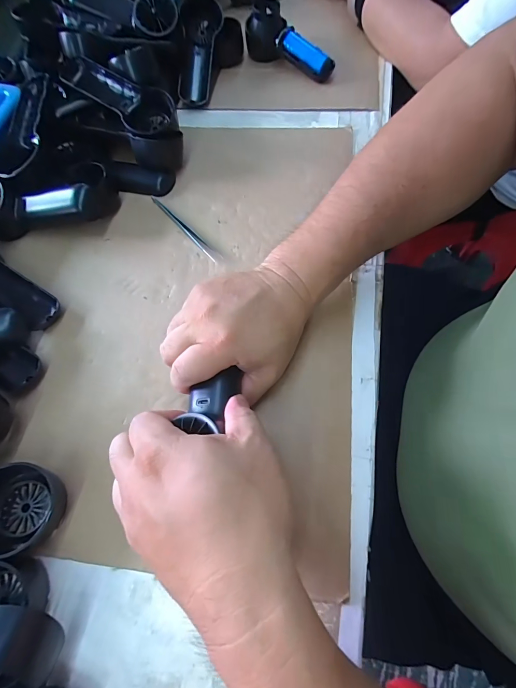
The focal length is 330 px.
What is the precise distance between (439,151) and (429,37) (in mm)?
347

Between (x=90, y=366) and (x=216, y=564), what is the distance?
0.755 feet

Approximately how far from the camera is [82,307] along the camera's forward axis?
0.34 meters

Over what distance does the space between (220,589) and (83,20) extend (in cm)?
65.8

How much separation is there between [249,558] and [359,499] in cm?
13.6

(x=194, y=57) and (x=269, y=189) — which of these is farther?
(x=194, y=57)

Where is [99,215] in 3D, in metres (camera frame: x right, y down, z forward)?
(-0.185, -0.151, 0.386)

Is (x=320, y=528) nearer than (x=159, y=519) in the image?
No

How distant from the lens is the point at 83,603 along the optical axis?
0.795ft

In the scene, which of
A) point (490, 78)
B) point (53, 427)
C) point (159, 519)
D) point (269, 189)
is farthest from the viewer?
point (269, 189)

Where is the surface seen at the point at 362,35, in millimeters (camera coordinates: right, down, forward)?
(162, -476, 508)

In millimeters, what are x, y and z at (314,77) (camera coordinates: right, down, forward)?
(79, -374, 463)

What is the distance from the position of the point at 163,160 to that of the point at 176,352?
278 millimetres

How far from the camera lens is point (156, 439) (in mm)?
189

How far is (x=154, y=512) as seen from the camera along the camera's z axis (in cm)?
16.8

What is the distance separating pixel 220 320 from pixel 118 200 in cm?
27.0

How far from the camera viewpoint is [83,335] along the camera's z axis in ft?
1.08

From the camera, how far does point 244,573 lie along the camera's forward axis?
15.1 cm

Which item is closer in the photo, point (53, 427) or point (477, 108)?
point (477, 108)

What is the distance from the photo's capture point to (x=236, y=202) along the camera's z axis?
15.34 inches

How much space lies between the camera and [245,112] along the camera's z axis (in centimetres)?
45.9

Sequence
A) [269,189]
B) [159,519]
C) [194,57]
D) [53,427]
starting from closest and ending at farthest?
[159,519]
[53,427]
[269,189]
[194,57]

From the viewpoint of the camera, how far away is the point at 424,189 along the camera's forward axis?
9.85 inches
